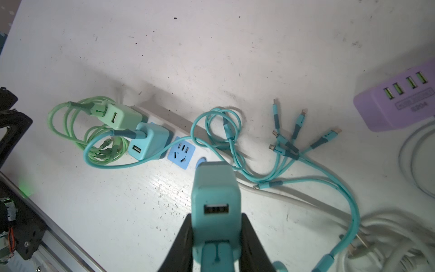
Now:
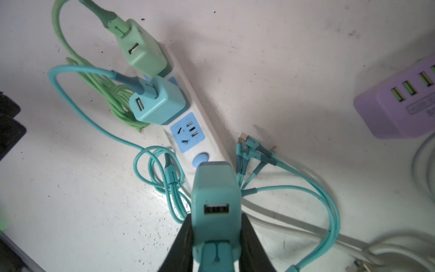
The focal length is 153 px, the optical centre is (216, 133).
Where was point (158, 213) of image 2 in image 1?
[177, 186]
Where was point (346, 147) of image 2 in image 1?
[345, 137]
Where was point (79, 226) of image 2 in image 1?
[103, 195]
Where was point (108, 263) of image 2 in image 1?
[127, 228]
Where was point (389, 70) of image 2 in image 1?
[384, 75]
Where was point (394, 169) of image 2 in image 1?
[384, 157]
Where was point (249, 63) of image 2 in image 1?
[267, 62]
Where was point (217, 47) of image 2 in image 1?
[239, 46]
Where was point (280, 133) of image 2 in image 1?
[290, 122]
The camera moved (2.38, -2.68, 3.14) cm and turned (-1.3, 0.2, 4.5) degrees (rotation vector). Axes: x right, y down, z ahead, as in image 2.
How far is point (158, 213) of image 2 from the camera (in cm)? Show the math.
Same point in image 1: (177, 186)
Lens distortion: small, but non-square pixels can throw off triangulation
Estimated depth ≈ 21.3 cm
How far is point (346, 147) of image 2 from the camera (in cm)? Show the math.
Same point in image 1: (345, 137)
Lens distortion: small
Without the rotation = (345, 137) rotated by (1.3, -0.2, -4.5) degrees = (344, 123)
Disparity in y = 123 - 147 = -24 px
Pixels from centre = 123 - 133 = -10 px
Depth = (focal length × move down - pixels from centre × move ahead) / disparity = (153 × (-2.68) - (-10) × 3.14) / (-24) = (-410.04 - (-31.4)) / (-24) = -378.64 / (-24) = 15.8 cm
